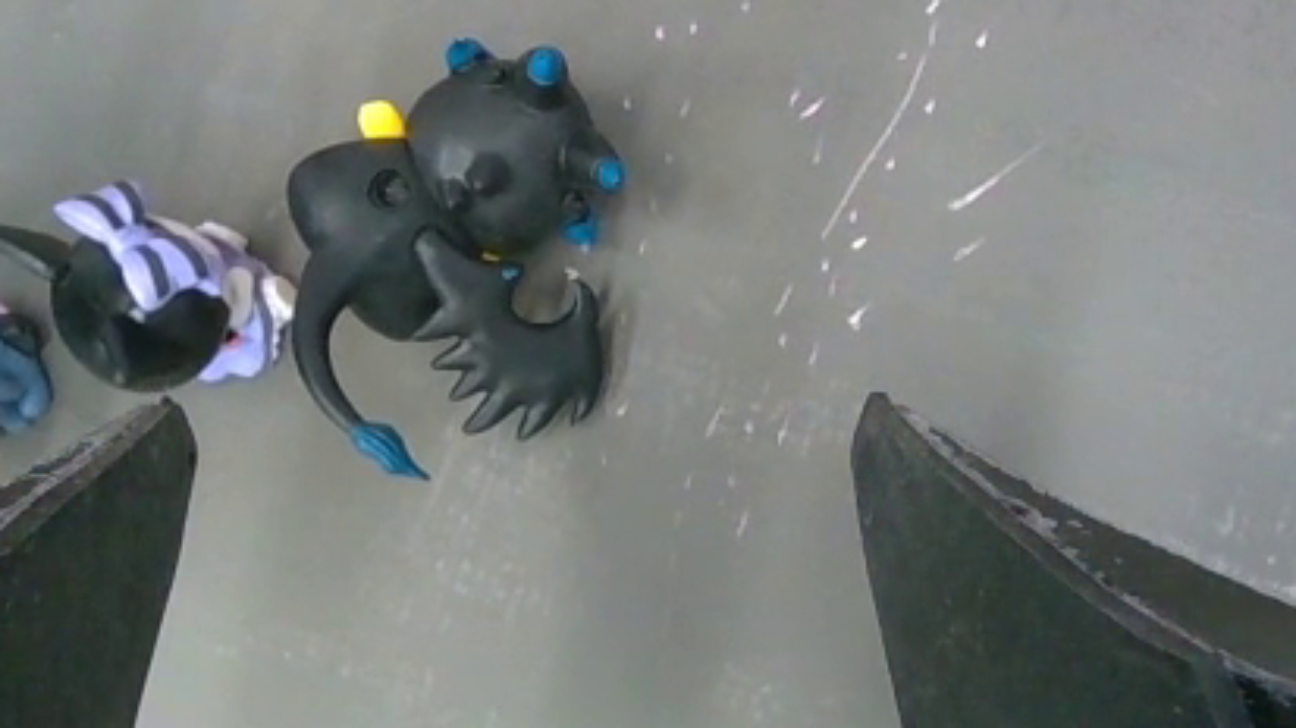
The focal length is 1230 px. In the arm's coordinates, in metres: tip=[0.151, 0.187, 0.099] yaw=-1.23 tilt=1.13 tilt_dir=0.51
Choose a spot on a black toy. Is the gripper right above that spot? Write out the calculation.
Black toy: pixel (415, 218)
Where the gripper would land: (694, 471)
Gap right in the picture ≈ -0.043 m
Gap up in the picture ≈ 0.045 m
Picture right, in the arm's axes = (cos(yaw), sin(yaw)) = (cos(-1.23), sin(-1.23)) = (0.334, -0.942)
Picture up, in the arm's axes = (-sin(yaw), cos(yaw)) = (0.942, 0.334)
Move = gap right * picture right + gap up * picture up = -0.043 * (0.334, -0.942) + 0.045 * (0.942, 0.334) = (0.028, 0.056) m
New position = tip + move = (0.151, 0.187) + (0.028, 0.056) = (0.179, 0.243) m
Distance to move = sqrt(0.028^2 + 0.056^2) = 0.063 m
Lined up (within 0.02 m)? 0.063 >= 0.02, so no
